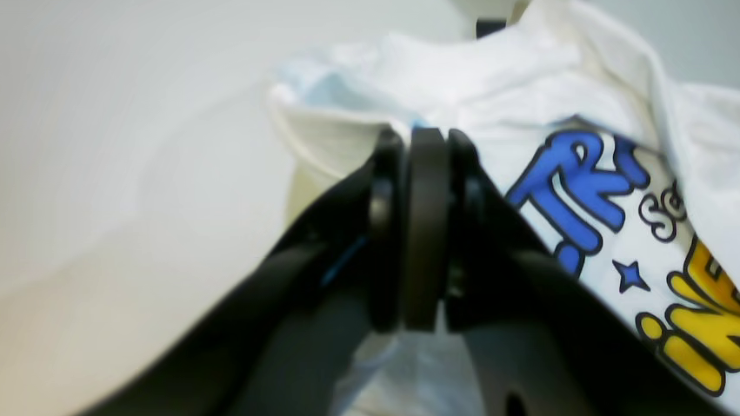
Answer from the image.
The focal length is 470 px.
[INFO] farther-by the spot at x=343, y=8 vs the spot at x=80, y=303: 59 mm
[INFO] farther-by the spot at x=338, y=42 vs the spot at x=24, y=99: 38 mm
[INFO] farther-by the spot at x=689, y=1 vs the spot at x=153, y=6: 91 mm
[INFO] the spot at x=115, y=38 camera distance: 242 mm
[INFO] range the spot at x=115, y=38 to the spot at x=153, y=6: 25 mm
